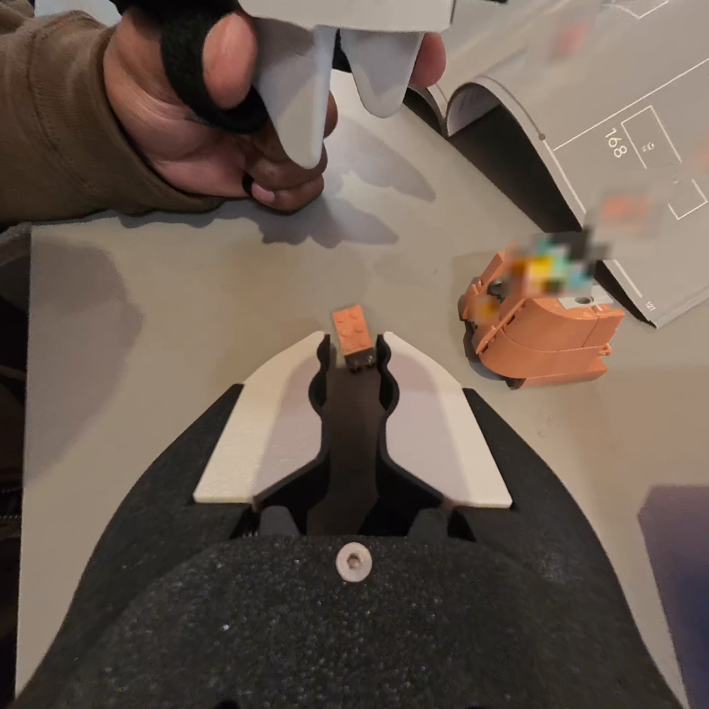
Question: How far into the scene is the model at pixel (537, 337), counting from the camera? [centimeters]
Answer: Approximately 11.6 cm

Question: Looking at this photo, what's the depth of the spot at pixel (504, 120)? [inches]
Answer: Approximately 7.7 in

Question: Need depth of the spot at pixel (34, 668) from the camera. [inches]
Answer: Approximately 5.7 in

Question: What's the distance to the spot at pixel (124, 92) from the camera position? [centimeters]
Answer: Approximately 13.2 cm

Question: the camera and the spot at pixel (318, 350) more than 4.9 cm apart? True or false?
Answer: True

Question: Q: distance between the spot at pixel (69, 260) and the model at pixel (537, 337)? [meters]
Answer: Approximately 0.315 m

